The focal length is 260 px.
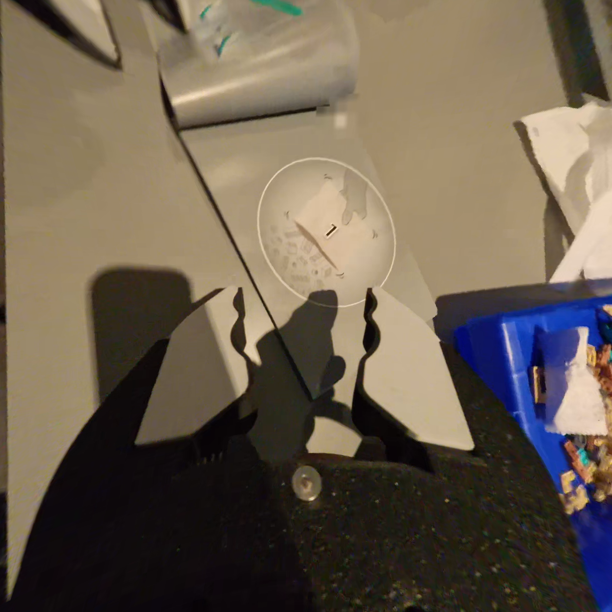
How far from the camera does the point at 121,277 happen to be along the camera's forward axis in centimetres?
14.1

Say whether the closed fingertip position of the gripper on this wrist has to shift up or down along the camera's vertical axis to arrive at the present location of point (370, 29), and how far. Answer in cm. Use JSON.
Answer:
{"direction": "up", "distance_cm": 24.4}

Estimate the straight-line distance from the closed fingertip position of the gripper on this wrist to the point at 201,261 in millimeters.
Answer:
67

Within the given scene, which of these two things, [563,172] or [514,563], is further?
[563,172]

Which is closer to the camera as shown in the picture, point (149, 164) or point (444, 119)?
point (149, 164)

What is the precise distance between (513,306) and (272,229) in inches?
9.70

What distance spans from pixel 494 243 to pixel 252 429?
0.910 feet

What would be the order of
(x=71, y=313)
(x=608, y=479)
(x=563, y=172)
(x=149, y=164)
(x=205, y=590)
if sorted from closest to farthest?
1. (x=205, y=590)
2. (x=71, y=313)
3. (x=149, y=164)
4. (x=608, y=479)
5. (x=563, y=172)

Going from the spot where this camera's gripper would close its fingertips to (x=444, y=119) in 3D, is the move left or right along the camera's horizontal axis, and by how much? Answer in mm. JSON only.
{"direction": "right", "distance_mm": 137}

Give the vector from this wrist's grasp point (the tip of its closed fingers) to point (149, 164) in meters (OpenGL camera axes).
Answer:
(-0.093, 0.075, -0.009)

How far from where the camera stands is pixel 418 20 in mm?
260

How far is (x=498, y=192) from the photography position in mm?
268

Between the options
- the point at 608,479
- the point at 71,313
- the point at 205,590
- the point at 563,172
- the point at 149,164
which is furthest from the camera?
the point at 563,172

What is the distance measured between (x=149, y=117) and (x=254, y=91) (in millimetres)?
66

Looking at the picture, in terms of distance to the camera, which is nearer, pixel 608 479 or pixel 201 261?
pixel 201 261

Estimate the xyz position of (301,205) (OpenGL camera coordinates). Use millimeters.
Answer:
(-3, 70, -180)

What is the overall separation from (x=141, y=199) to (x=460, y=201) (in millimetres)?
265

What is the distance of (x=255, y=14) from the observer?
16.3cm

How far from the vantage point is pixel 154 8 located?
16.7 cm

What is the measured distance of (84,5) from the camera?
0.128 metres

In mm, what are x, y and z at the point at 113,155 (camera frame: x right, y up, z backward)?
(-110, 87, -147)

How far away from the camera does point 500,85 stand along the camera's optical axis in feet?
0.969

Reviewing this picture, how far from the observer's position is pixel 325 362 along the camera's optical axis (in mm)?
173

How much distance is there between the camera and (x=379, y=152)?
0.218 metres

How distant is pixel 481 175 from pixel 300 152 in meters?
0.200

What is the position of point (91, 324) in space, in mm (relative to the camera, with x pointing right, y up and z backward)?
(-111, -9, -133)

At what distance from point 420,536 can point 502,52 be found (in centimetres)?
48.2
